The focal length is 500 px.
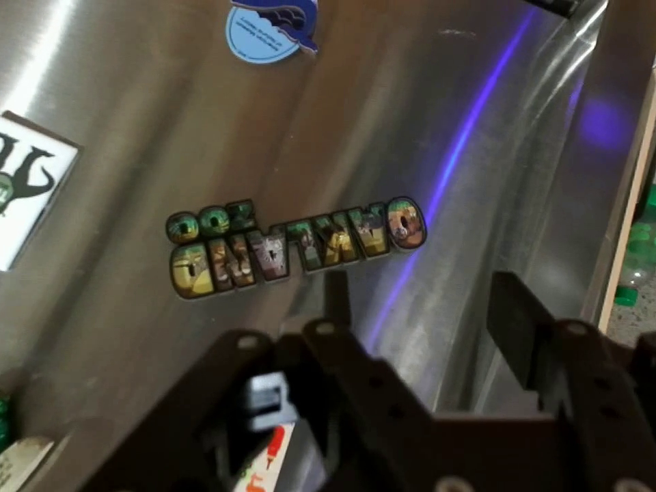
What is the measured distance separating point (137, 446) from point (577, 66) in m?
0.368

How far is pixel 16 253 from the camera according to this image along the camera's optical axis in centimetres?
28.2

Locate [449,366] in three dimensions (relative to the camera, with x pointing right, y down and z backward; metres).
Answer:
(0.071, 0.071, -0.295)

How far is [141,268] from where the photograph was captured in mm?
285

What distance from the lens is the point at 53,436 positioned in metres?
0.263

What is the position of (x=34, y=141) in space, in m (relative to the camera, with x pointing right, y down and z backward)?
(-0.174, -0.062, -0.297)

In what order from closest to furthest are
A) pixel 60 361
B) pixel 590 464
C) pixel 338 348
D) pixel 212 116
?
1. pixel 590 464
2. pixel 338 348
3. pixel 60 361
4. pixel 212 116

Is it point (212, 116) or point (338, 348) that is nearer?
point (338, 348)

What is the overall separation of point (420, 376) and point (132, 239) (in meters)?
0.185

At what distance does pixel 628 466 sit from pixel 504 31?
345 mm

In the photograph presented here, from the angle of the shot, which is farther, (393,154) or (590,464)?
(393,154)

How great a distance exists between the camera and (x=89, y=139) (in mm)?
299

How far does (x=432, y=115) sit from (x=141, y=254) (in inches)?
7.98

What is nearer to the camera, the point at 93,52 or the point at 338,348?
the point at 338,348

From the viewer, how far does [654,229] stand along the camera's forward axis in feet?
3.432

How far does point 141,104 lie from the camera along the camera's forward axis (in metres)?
0.307

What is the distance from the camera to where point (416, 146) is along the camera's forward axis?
32.4 centimetres

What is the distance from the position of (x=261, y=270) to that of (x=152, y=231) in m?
0.068

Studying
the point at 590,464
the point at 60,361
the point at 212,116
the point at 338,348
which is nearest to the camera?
the point at 590,464

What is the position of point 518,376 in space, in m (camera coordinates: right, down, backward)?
(0.054, 0.037, -0.141)

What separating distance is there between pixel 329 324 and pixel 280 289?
0.164 m

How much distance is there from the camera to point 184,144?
30.5 centimetres

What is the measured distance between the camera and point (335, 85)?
32.6 centimetres
